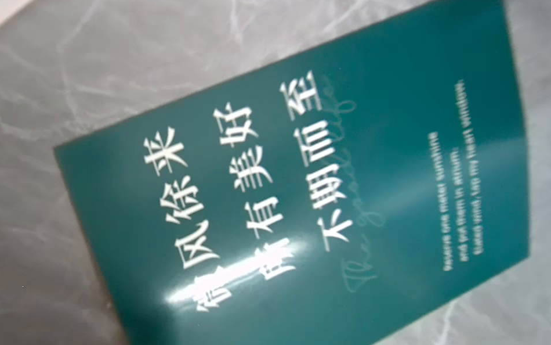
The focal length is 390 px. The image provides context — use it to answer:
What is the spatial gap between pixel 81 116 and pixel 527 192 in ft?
0.502

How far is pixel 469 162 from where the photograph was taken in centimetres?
14.7

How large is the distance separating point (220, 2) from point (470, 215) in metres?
0.107

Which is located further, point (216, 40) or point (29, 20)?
point (216, 40)

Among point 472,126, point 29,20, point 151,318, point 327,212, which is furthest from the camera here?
point 472,126

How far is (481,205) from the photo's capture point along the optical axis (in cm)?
15.3

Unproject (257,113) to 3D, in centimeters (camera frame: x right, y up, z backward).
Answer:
(-0.6, 1.5, -10.9)

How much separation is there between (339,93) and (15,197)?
0.299 ft

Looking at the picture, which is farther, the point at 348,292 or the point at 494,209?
the point at 494,209

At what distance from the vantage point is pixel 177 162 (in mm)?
99

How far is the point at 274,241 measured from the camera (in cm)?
11.5

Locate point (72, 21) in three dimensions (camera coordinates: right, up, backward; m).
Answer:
(-0.047, 0.033, -0.083)

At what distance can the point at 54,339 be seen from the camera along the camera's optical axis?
8.9cm

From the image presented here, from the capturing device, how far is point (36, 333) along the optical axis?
0.284 ft

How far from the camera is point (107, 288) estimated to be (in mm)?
94

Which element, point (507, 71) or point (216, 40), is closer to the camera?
point (216, 40)

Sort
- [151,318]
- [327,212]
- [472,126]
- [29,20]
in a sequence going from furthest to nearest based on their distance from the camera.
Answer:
[472,126] → [327,212] → [151,318] → [29,20]

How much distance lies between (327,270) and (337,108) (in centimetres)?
4.5

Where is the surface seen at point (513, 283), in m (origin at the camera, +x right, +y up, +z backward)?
(0.082, -0.038, -0.168)

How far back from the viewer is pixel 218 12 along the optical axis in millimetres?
101

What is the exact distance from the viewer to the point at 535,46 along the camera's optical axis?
156 mm

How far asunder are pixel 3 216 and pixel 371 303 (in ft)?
0.370

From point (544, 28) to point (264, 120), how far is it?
104mm
